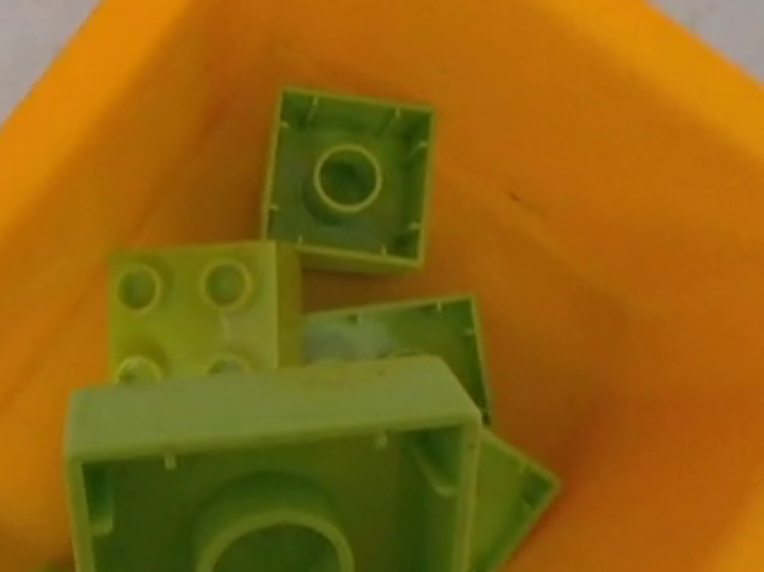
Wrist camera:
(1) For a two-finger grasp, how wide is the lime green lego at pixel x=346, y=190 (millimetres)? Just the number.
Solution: 30
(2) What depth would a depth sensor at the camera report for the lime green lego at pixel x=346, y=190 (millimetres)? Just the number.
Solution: 182
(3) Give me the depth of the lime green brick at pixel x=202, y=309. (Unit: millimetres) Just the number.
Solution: 161
